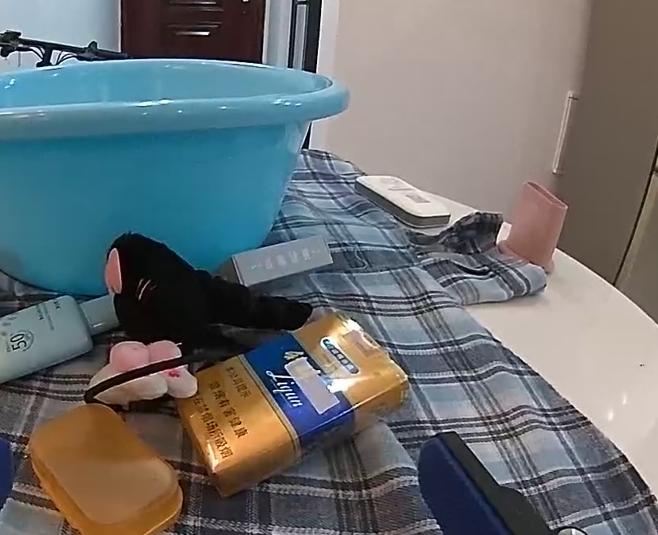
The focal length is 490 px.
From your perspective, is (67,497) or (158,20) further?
(158,20)

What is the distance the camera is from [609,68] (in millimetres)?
1420

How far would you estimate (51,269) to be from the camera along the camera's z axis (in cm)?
23.2

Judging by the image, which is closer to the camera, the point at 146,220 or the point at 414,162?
the point at 146,220

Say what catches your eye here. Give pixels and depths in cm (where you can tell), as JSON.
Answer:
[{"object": "carton", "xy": [292, 401], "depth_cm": 18.4}, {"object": "tube", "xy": [13, 349], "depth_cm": 19.5}, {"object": "soap box", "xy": [105, 489], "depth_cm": 14.2}, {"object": "plush toy", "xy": [193, 297], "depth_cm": 20.7}, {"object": "table", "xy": [639, 377]}, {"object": "basin", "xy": [121, 178], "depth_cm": 20.4}]

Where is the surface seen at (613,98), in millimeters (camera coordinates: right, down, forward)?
(1023, -577, 1423)

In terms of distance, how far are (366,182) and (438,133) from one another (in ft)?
4.136

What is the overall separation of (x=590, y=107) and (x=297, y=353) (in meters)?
1.783

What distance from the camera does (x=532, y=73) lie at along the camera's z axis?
62.00 inches

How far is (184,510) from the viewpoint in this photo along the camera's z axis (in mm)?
162

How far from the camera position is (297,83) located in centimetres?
35.8

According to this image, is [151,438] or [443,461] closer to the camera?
[443,461]

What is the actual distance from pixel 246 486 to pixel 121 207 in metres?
0.138

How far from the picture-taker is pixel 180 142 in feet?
0.676

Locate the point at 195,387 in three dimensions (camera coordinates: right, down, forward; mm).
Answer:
(-53, 49, 189)

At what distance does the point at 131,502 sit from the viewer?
14.0 cm

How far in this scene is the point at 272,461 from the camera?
0.563ft

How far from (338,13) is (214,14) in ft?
8.549
